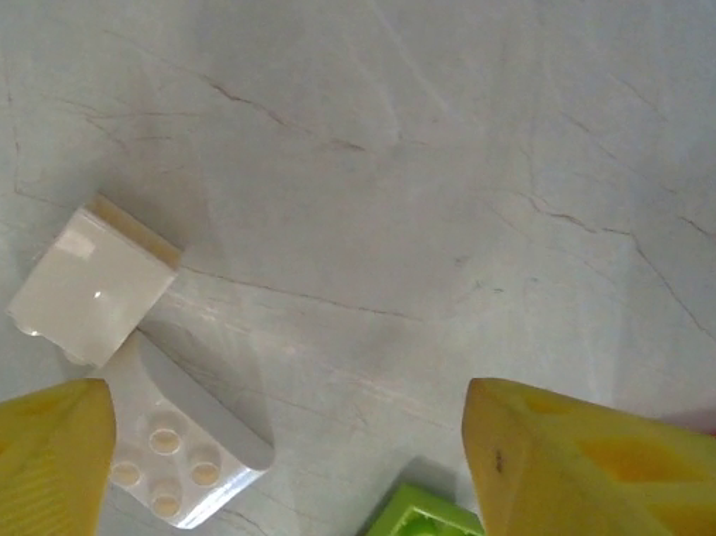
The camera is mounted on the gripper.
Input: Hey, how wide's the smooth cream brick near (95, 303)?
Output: roughly 3.1 cm
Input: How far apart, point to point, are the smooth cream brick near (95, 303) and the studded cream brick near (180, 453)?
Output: About 5.2 cm.
